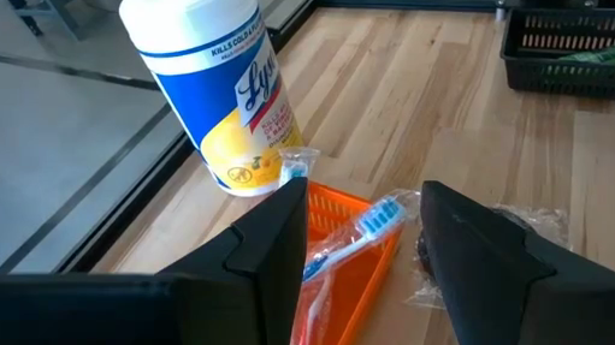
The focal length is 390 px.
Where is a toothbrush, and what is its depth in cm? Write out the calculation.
Location: (377, 224)
Edge pixels: (316, 276), (399, 205)
Size in the image = √((399 - 316)² + (276 - 205)²) = 109 px
True size ≈ 8.0 cm
Distance = focal length · true size / size in the image = 390 · 8.0 / 109 = 28.6 cm
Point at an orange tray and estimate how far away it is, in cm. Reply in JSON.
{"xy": [333, 206], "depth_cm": 33.5}
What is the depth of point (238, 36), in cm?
30.0
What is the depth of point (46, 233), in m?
1.57
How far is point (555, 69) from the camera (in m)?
0.40
